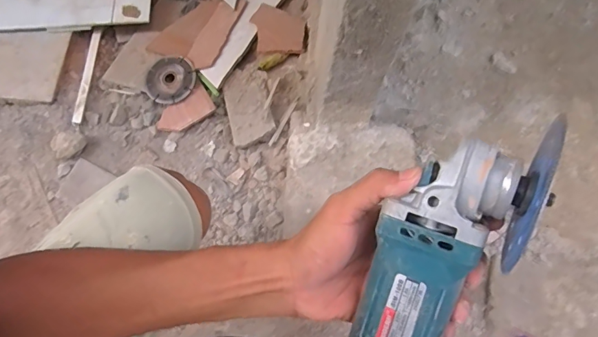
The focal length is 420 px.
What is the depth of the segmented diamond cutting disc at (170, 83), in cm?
77.9
